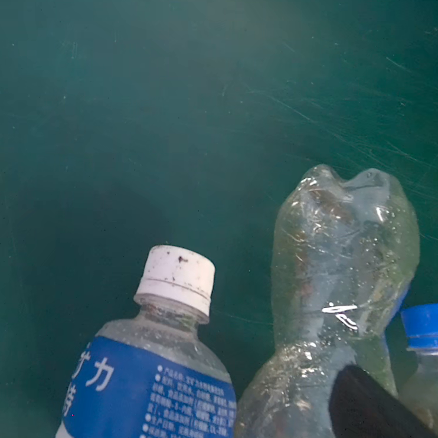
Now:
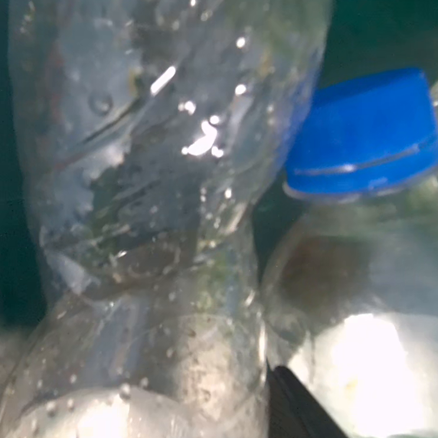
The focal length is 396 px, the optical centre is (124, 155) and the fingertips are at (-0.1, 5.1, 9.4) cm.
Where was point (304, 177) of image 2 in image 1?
[417, 338]
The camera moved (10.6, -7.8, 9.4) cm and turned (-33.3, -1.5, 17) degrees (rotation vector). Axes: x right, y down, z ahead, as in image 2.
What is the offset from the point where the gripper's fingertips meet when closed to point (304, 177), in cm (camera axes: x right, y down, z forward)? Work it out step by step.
Same point in image 1: (417, 338)
Lens distortion: small, but non-square pixels can throw off triangulation
Depth by eye ~ 9.1 cm
Right of the camera = (x - centre x) * depth / focal length = (304 - 124) * 9.1 / 396 = 4.1 cm
Down from the camera = (y - centre y) * depth / focal length = (177 - 155) * 9.1 / 396 = 0.5 cm
From the fingertips = (right, down, depth) - fingertips = (4.1, 0.5, 9.1) - (-0.1, 5.1, 9.4) = (4.2, -4.6, -0.3) cm
Between the fingers? no
